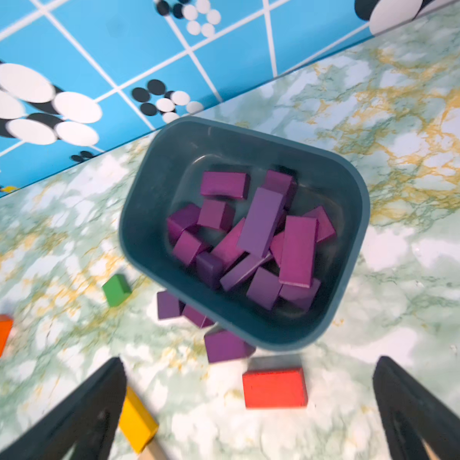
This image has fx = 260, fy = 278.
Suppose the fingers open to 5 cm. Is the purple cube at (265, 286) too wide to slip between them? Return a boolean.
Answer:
false
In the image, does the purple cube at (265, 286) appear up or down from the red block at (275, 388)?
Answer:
up
